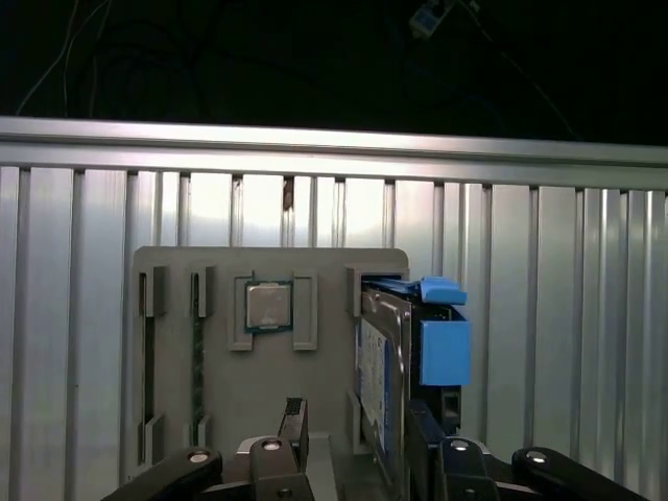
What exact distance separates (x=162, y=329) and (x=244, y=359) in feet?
0.215

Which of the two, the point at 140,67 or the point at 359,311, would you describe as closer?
the point at 359,311

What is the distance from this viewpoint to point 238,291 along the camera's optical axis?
303 mm

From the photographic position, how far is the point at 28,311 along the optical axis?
0.306 m

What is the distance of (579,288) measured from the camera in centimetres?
33.7

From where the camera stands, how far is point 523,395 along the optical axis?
334 mm

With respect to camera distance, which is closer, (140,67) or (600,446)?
(600,446)

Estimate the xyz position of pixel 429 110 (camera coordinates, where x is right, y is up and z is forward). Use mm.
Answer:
(265, 403, 1138)

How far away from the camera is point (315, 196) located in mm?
325

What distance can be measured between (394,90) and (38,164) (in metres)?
0.989

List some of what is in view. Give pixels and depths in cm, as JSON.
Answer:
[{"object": "grey holder tray", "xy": [325, 304], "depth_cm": 31.5}, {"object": "disk", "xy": [377, 360], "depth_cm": 23.0}, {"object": "processor chip", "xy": [267, 306], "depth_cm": 30.4}]

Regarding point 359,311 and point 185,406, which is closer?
point 359,311

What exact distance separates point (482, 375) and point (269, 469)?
275mm

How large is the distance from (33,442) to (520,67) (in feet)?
4.368

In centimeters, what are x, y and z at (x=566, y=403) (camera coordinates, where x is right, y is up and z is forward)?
(19.1, -12.1, 33.5)

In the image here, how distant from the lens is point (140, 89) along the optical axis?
1.079m

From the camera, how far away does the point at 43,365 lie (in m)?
0.307

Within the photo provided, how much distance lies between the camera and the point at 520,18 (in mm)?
1175
